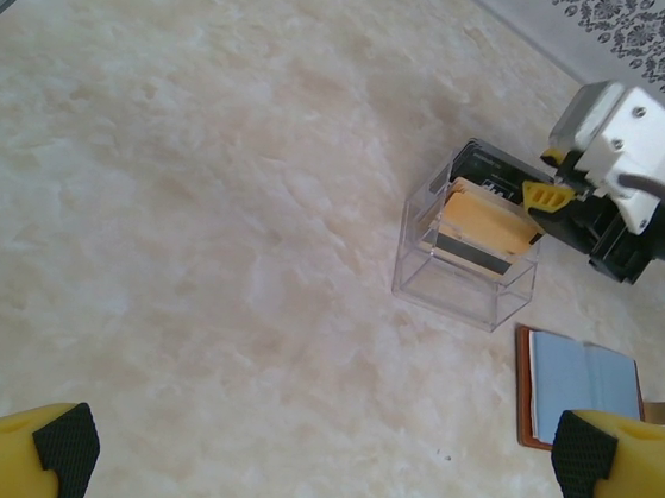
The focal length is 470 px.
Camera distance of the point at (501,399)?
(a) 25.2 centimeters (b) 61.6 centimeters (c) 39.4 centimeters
(c) 39.4 centimeters
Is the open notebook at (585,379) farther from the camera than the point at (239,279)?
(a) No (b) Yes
(b) Yes
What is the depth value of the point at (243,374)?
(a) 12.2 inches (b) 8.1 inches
(a) 12.2 inches
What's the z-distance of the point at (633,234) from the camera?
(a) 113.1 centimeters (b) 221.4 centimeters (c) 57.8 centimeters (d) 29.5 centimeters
(d) 29.5 centimeters
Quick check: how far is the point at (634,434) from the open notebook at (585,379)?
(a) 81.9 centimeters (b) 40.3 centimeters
(b) 40.3 centimeters
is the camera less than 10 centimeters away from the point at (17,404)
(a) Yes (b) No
(b) No
